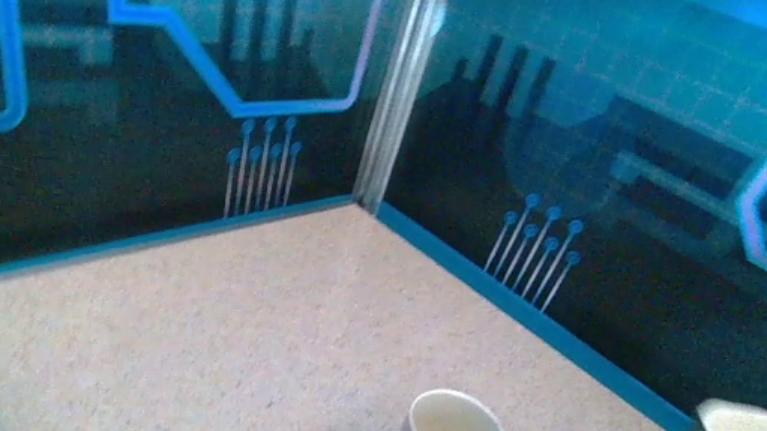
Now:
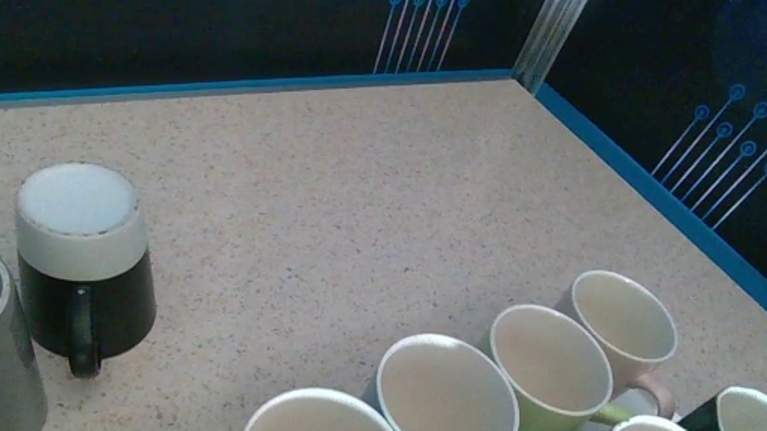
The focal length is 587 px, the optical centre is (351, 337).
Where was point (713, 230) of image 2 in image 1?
[542, 312]
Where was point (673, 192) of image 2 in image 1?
[504, 284]
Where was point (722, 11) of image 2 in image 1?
[506, 139]
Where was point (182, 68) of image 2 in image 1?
[38, 243]
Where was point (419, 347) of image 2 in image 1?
out of view
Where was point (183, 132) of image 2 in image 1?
[43, 307]
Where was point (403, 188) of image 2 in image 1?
[260, 325]
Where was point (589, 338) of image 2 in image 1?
out of view
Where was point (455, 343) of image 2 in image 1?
out of view
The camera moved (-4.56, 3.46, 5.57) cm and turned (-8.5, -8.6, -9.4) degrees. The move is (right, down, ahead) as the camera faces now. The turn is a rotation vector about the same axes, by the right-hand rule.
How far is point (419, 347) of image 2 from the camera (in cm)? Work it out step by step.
Match in image 1: out of view, so can't triangulate
Depth ≈ 33.7 cm
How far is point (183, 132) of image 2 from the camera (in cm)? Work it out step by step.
Match in image 1: (43, 307)
Lens distortion: small
Corrected for the turn = (43, 307) rotated by (8.5, 8.6, 9.4) degrees = (157, 182)
Shift in y = 182 − 132 = 50 px
Pixels from centre = 182 − 337 = -155 px
Depth = (focal length × move down − pixels from centre × move ahead) ÷ shift = (587 × 3.46 − (-155) × 5.57) ÷ 50 = (2031.02 − (-863.35)) ÷ 50 = 2894.37 ÷ 50 = 57.9 cm
